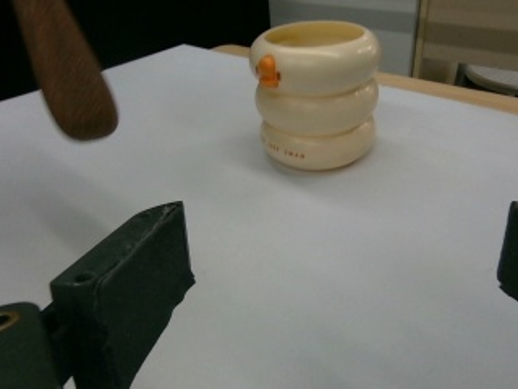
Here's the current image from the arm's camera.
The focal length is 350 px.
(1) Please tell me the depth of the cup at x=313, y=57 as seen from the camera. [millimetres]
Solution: That's 237 mm.
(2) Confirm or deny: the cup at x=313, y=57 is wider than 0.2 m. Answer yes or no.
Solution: no
